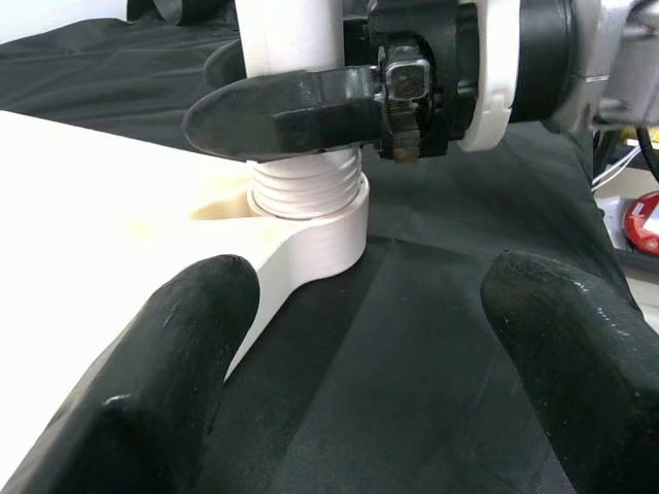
camera range gap pixel [430, 188] over pixel [577, 247] ... 4.9 cm
the corner socket at [318, 242] distance from viewpoint ... 19.6 cm
range to pixel [360, 262] ... 22.6 cm
farther from lens, pixel [408, 35] or pixel [178, 348] ... pixel [408, 35]
far object pixel [490, 24] vs pixel [466, 230] ... pixel [466, 230]
